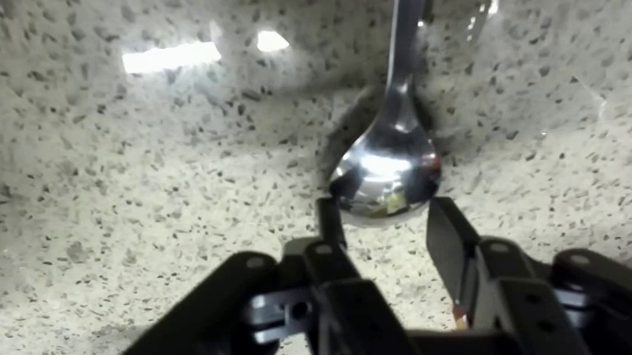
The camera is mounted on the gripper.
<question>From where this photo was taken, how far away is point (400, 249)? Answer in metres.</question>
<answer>about 0.202 m</answer>
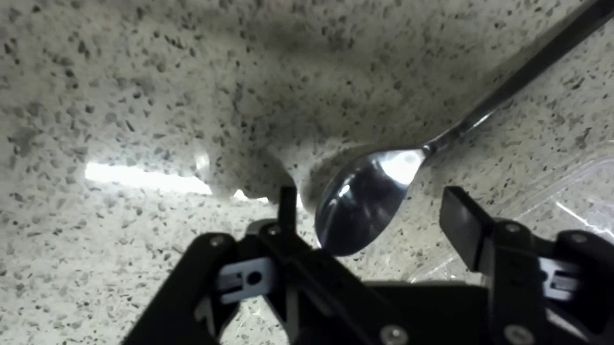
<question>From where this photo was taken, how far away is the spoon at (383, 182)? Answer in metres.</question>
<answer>about 0.164 m</answer>
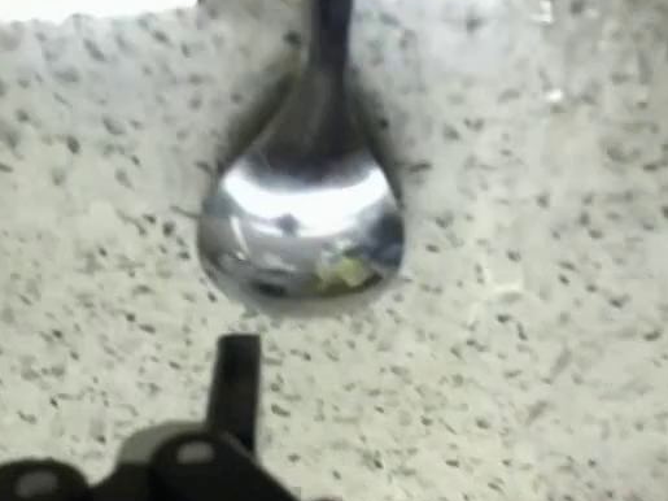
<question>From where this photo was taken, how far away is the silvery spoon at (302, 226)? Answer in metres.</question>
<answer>about 0.189 m</answer>
